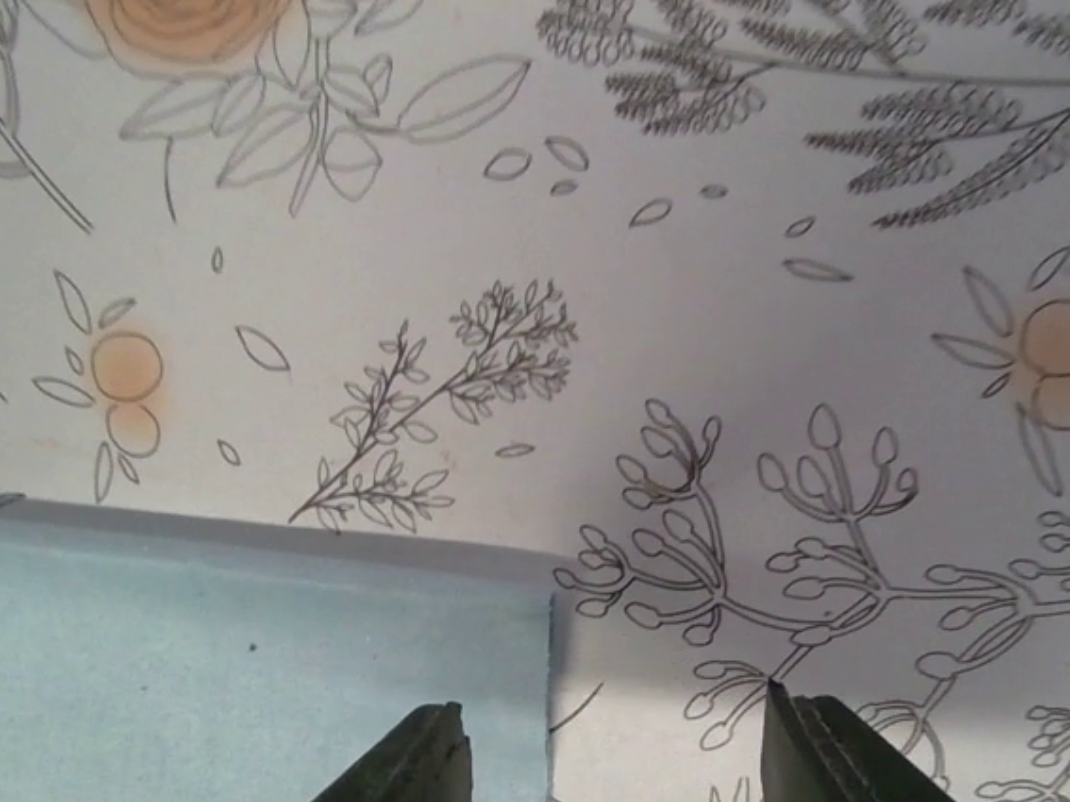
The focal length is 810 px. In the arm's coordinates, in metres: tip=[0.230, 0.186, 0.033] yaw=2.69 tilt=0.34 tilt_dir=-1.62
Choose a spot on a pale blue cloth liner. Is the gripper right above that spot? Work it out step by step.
Pale blue cloth liner: pixel (65, 727)
Spot straight below the gripper: (660, 662)
Gap right in the image ~ -0.105 m
Gap up in the image ~ -0.018 m
Image right, in the arm's axes = (cos(yaw), sin(yaw)) = (cos(2.69), sin(2.69)) = (-0.900, 0.436)
Image up, in the arm's axes = (-sin(yaw), cos(yaw)) = (-0.436, -0.900)
Move = gap right * image right + gap up * image up = -0.105 * (-0.900, 0.436) + (-0.018) * (-0.436, -0.900) = (0.102, -0.030) m
Goal = tip + move = (0.230, 0.186) + (0.102, -0.030) = (0.332, 0.156) m
Length of the move = sqrt(0.102**2 + (-0.030)**2) = 0.106 m
Lined up (within 0.02 m)? 0.106 >= 0.02, so no
